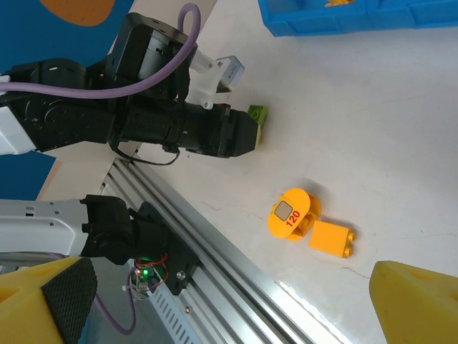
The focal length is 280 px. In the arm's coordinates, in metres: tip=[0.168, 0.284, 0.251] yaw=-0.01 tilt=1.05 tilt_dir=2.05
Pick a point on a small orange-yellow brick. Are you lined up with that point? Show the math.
Small orange-yellow brick: pixel (331, 238)
Spot straight below the gripper: (390, 286)
Offset right in the picture ≈ -0.043 m
Offset up in the picture ≈ 0.048 m
Picture right, in the arm's axes = (cos(yaw), sin(yaw)) = (cos(-0.01), sin(-0.01)) = (1.000, -0.010)
Picture up, in the arm's axes = (-sin(yaw), cos(yaw)) = (0.010, 1.000)
Move = offset right × picture right + offset up × picture up = -0.043 × (1.000, -0.010) + 0.048 × (0.010, 1.000) = (-0.043, 0.048) m
Target = tip + move = (0.168, 0.284) + (-0.043, 0.048) = (0.125, 0.332) m
Distance to move = √((-0.043)² + 0.048²) = 0.064 m
Lined up (within 0.02 m)? 0.064 ≥ 0.02, so no
